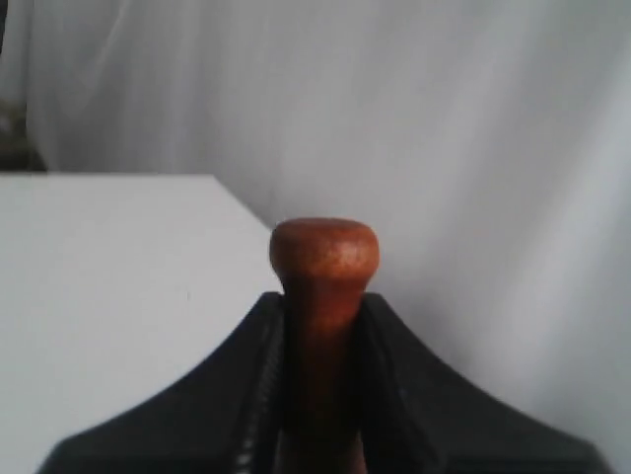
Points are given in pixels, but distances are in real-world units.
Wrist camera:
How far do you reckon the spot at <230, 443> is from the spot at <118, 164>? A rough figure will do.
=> 147 cm
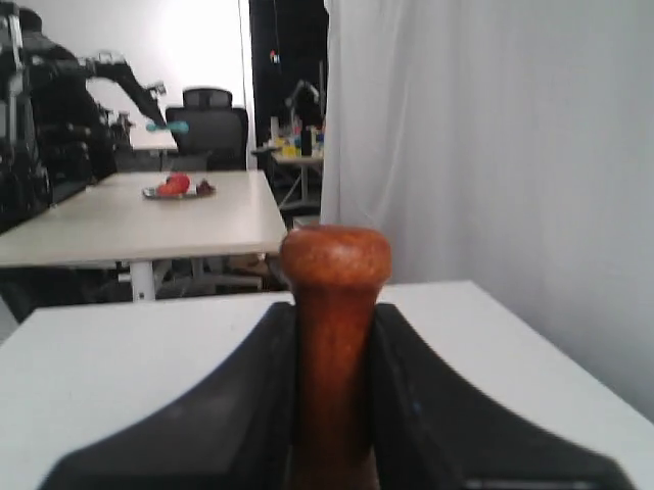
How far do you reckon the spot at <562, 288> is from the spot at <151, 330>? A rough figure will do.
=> 60 cm
